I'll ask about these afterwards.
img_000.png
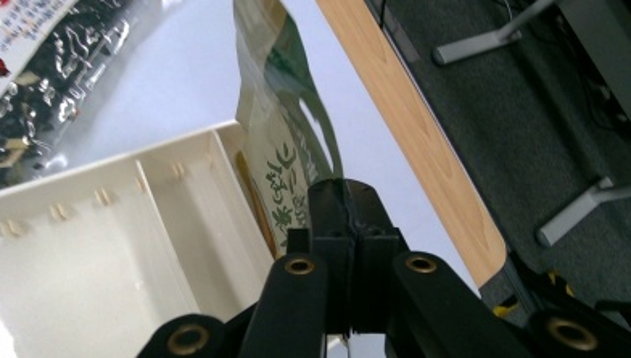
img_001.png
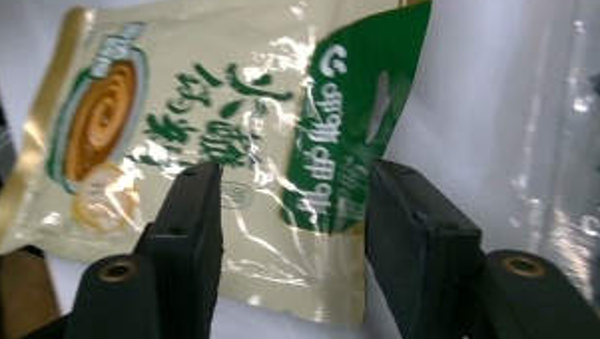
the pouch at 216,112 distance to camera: 16.1 cm
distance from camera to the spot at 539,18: 14.1 cm
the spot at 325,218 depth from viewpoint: 14.0 cm
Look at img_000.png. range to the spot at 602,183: 146.5 cm
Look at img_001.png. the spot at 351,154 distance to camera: 14.4 cm
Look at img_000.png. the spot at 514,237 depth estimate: 126.5 cm
